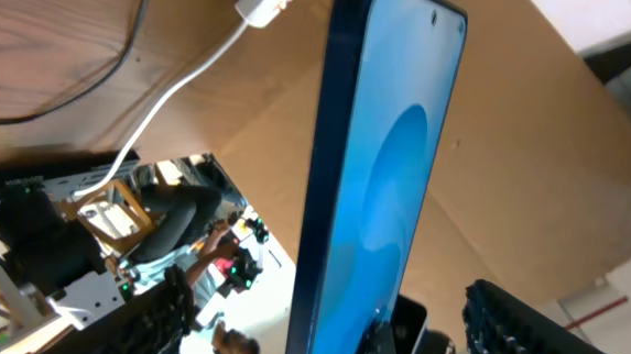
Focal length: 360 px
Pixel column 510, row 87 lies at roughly 74.6 cm from the camera.
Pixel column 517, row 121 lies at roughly 74.9 cm from the camera.
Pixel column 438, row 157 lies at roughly 81.3 cm from the camera.
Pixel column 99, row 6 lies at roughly 33.2 cm from the camera.
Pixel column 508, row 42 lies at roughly 73.9 cm from the camera.
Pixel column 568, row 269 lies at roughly 74.6 cm from the camera.
